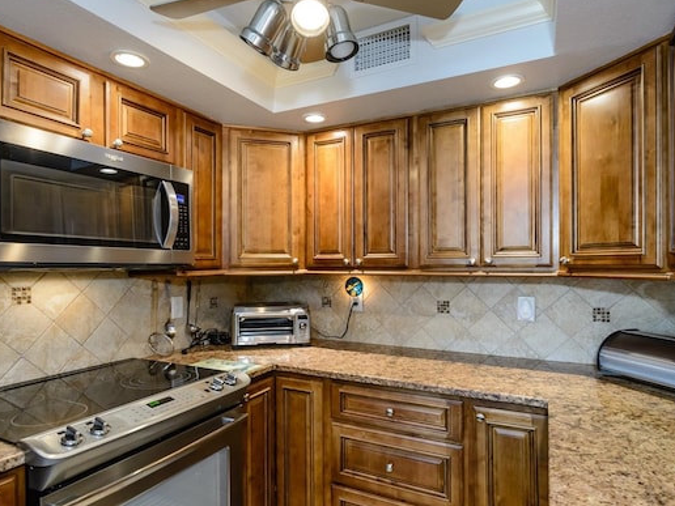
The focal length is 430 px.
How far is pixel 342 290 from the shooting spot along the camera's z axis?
2.78m

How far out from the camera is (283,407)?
215 centimetres

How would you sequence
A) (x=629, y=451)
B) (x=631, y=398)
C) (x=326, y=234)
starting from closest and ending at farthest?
(x=629, y=451), (x=631, y=398), (x=326, y=234)

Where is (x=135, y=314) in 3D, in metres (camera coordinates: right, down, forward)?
(-1.05, 0.32, 2.18)

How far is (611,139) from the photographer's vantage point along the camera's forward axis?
1.74 m

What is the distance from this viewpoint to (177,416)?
1535mm

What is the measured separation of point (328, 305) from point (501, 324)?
105 cm

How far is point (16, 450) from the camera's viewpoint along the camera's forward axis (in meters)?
1.13

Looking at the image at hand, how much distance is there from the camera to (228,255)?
237cm

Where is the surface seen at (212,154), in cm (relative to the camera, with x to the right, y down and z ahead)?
(-68, -53, 233)

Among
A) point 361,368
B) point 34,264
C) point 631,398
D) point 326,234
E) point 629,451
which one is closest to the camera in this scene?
point 629,451

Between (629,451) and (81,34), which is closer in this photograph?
(629,451)

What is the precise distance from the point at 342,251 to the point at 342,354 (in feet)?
1.88

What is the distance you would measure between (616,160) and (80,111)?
207 centimetres

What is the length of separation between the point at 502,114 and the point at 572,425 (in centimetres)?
139

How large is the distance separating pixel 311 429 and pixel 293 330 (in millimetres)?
633

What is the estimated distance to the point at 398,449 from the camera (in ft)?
6.29

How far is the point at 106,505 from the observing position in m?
1.28

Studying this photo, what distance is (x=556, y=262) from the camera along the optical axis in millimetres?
1976

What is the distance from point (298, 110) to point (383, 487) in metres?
1.86

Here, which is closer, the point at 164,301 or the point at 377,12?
the point at 377,12

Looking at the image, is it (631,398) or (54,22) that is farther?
(631,398)

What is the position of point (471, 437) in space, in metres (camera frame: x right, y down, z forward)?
(0.54, 0.75, 1.77)
